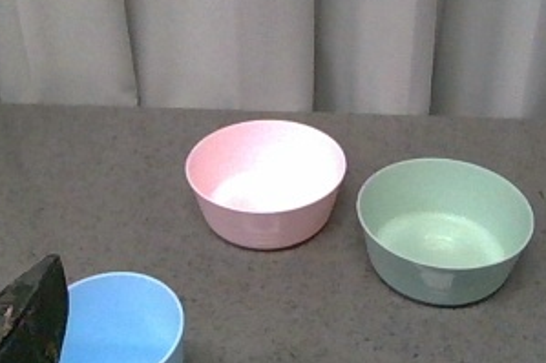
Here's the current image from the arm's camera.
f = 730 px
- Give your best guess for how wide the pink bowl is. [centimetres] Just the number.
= 11.2
